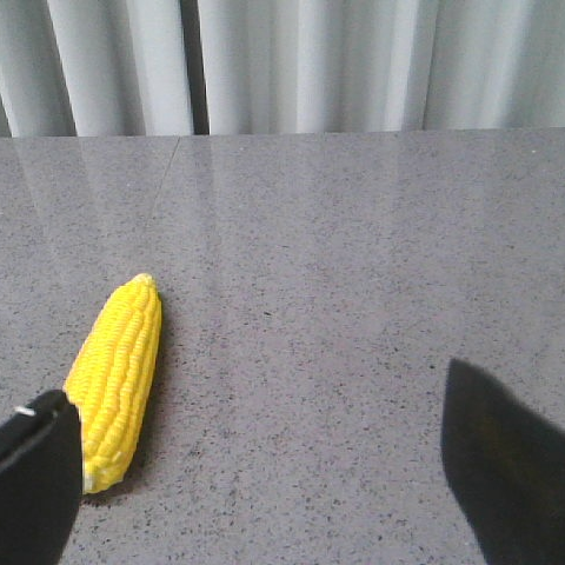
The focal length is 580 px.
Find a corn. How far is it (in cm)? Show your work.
Pixel: (107, 385)
Opposite edges: (69, 372), (148, 391)
Apparent size = √((148 − 69)² + (391 − 372)²) = 81 px
Actual size ≈ 4.8 cm
Depth = focal length × actual size ÷ apparent size = 580 × 4.8 ÷ 81 = 34.4 cm
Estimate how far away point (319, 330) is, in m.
0.431
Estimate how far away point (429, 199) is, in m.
0.587
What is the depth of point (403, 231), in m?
0.538
